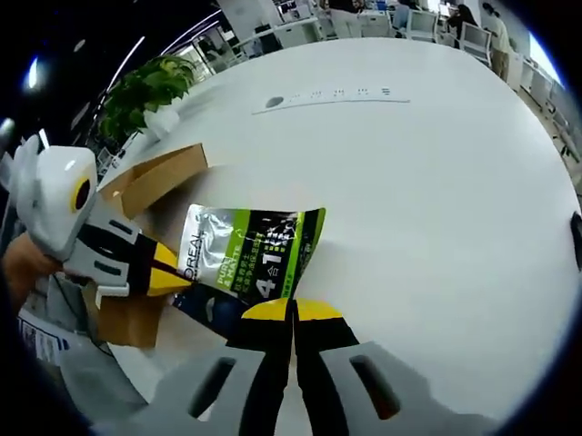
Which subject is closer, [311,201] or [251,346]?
[251,346]

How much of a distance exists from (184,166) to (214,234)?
121 mm

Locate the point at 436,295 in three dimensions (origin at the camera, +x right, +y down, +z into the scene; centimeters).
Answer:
(11.7, 6.6, 11.2)

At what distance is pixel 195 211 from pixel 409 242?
214 millimetres

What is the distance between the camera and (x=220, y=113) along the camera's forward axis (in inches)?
15.93

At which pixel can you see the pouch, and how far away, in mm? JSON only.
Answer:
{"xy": [250, 254], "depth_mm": 153}

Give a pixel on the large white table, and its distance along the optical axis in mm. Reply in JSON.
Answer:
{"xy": [409, 163], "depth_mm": 176}

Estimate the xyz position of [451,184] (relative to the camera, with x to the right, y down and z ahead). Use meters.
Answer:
(0.166, -0.031, 0.147)

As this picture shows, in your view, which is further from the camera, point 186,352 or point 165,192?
point 165,192

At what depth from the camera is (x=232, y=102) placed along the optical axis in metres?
0.42

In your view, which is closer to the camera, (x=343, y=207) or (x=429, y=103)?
(x=343, y=207)

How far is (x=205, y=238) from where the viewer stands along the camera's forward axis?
7.00 inches

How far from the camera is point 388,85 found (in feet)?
0.84

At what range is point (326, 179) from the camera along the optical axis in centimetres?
20.1

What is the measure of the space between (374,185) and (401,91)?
221 mm

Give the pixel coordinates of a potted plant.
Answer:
(145, 91)

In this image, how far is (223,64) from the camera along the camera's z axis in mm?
3439

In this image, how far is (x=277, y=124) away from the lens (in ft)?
0.93

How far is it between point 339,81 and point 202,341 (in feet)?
1.54

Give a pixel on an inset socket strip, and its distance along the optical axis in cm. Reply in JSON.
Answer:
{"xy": [327, 98], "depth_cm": 28.2}

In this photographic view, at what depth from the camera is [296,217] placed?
0.15 m
